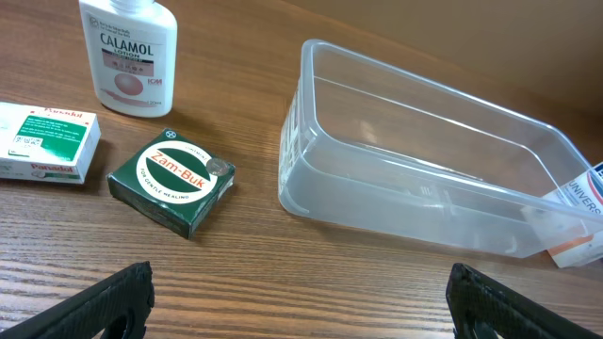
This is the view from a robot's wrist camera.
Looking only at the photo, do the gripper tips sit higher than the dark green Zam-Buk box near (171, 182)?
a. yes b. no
b
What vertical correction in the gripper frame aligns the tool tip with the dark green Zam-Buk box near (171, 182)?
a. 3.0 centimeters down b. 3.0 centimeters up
a
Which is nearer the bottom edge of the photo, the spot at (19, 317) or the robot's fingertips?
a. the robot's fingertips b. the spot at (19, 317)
b
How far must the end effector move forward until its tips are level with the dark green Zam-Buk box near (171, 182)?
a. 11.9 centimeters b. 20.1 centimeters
a
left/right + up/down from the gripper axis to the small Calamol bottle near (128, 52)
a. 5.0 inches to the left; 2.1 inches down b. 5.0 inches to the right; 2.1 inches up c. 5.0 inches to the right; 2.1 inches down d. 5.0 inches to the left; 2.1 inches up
d
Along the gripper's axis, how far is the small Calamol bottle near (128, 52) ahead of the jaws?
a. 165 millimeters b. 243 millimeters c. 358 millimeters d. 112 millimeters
a
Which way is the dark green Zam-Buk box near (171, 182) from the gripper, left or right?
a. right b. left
b
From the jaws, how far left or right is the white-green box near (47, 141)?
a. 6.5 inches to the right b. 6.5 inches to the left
b
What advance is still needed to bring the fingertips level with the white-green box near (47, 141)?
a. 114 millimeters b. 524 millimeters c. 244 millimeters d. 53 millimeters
a
